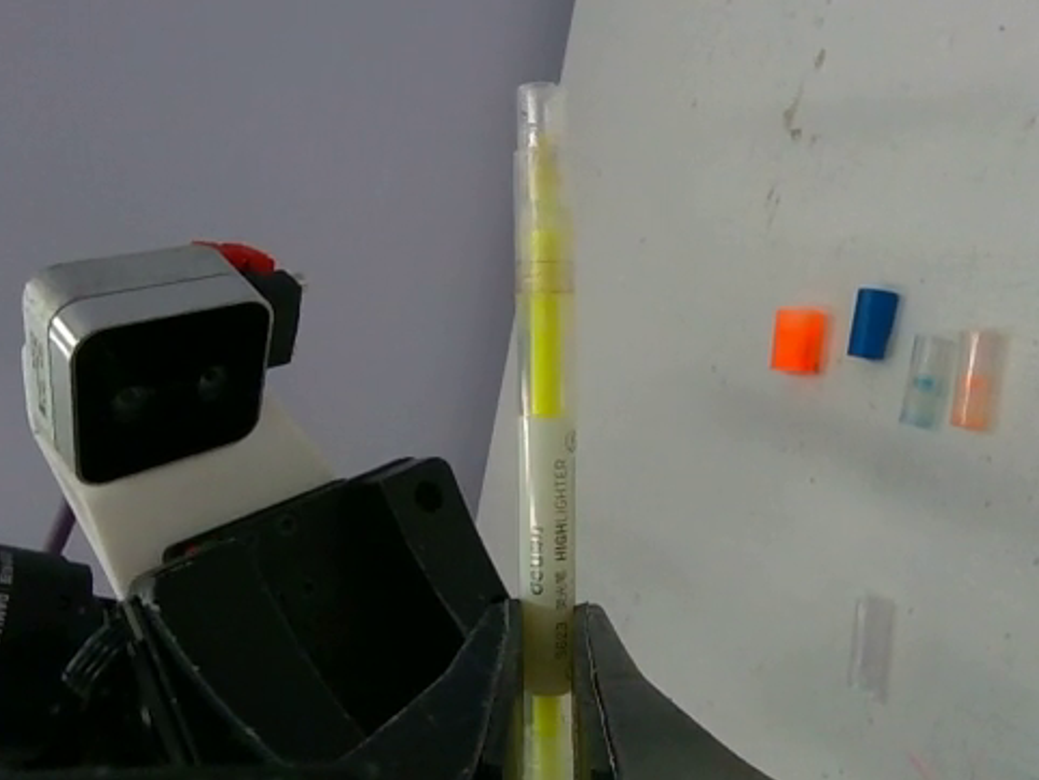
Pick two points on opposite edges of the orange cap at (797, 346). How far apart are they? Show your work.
Physical size ≈ 3.2 cm
Opposite edges: (795, 370), (802, 308)
Apparent size = sqrt((802 - 795)^2 + (370 - 308)^2) = 62 px
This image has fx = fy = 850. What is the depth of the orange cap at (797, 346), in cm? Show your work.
Distance = focal length * physical size / apparent size = 850 * 3.2 / 62 = 43.9 cm
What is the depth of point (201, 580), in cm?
16.7
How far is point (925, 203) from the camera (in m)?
0.369
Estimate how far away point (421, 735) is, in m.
0.086
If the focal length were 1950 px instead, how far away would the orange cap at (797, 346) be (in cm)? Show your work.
Distance = focal length * physical size / apparent size = 1950 * 3.2 / 62 = 100.6 cm
